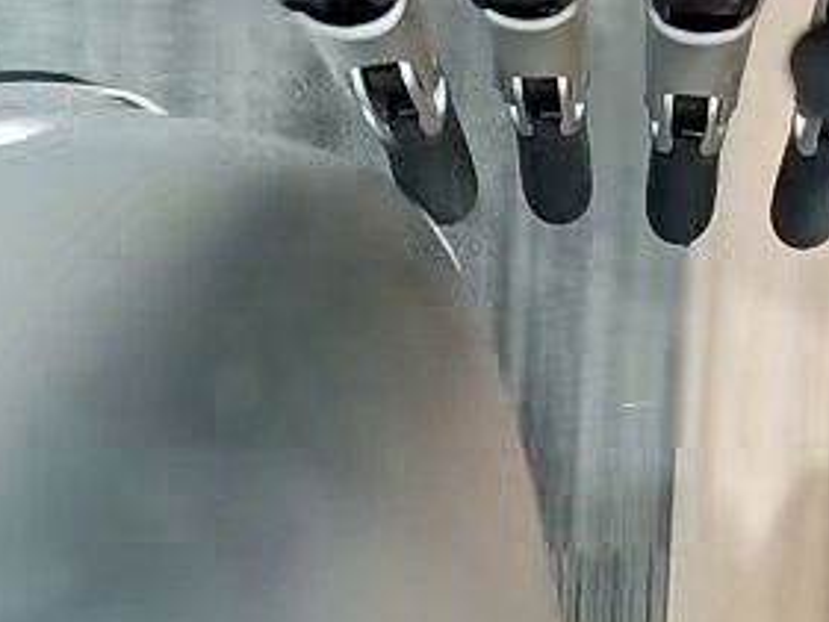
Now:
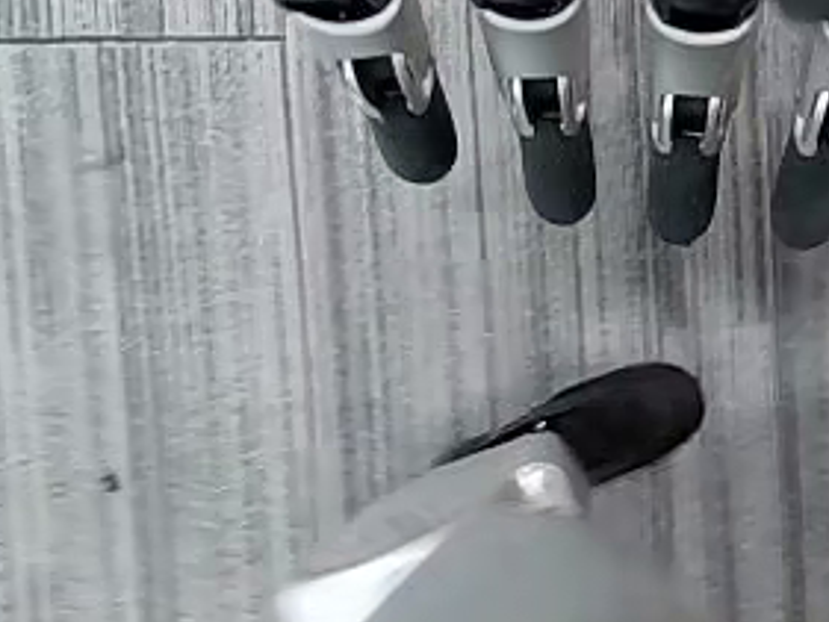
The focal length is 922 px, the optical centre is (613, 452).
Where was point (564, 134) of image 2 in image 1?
on the gripper
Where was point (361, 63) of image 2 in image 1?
on the gripper
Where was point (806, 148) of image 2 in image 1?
on the gripper
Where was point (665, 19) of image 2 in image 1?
on the gripper
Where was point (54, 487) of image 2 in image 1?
out of view
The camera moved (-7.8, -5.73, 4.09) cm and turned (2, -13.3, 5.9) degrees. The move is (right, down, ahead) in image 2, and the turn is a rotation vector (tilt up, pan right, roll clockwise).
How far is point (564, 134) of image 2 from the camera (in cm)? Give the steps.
Match in image 1: it moves with the camera, so can't triangulate
Estimated depth ≈ 17.4 cm
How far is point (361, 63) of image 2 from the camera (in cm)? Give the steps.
Match in image 1: it moves with the camera, so can't triangulate
Estimated depth ≈ 14.6 cm
